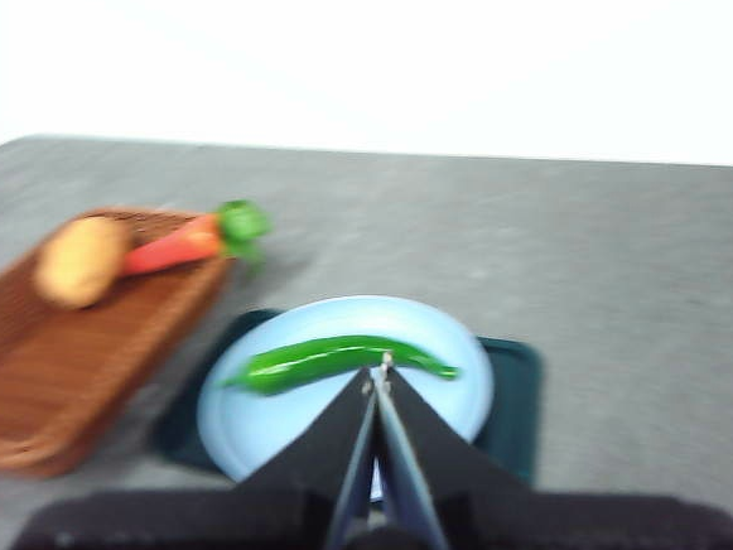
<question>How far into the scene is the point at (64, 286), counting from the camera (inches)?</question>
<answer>Roughly 19.5 in from the viewpoint.</answer>
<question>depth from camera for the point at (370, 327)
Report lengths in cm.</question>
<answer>46.6 cm.</answer>
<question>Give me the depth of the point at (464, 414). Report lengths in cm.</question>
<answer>Estimated at 38.5 cm.</answer>
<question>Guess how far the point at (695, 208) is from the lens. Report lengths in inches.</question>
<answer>The depth is 23.4 in.</answer>
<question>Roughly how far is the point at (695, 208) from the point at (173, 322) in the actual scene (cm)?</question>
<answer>About 52.9 cm apart.</answer>
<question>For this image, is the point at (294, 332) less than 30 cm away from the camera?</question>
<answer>no</answer>
